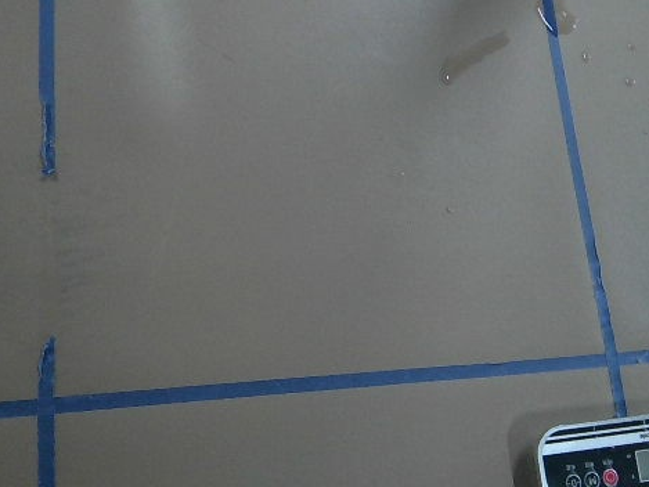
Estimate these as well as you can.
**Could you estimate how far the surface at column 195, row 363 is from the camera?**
~41.5 cm

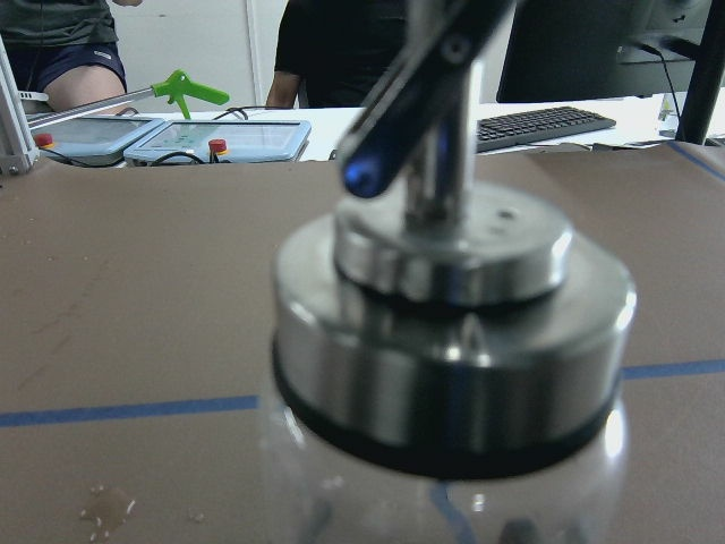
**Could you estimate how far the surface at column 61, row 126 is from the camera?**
~102.1 cm

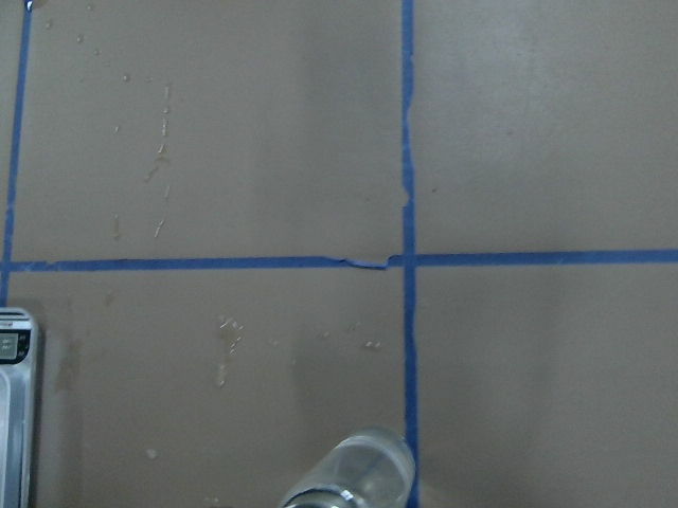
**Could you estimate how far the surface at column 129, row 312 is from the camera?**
~44.3 cm

